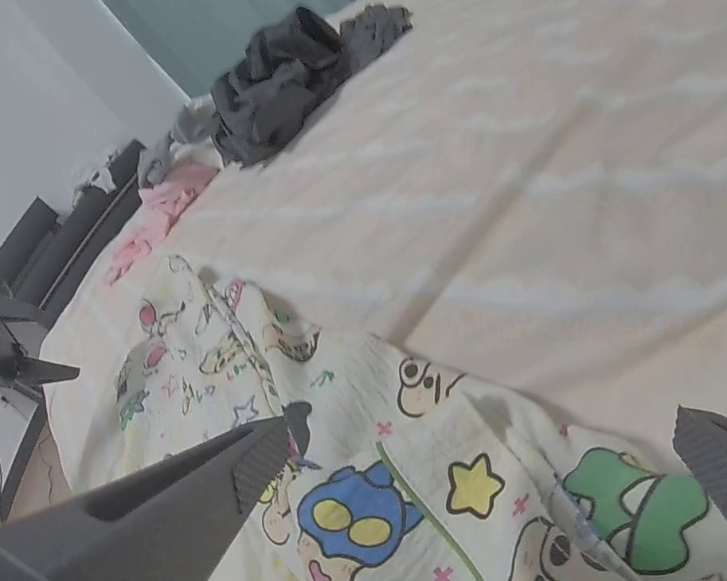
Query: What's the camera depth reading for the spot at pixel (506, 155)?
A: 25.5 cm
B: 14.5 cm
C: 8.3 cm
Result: A
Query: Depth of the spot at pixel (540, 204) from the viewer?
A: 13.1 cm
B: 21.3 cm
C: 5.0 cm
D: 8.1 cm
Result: B
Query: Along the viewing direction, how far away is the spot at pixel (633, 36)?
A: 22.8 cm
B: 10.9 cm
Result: A
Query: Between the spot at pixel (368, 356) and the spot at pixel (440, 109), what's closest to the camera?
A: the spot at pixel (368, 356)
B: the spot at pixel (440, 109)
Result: A
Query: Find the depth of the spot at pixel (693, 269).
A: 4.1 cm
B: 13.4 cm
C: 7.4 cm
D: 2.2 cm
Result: B
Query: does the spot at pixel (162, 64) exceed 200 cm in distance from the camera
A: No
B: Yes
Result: B
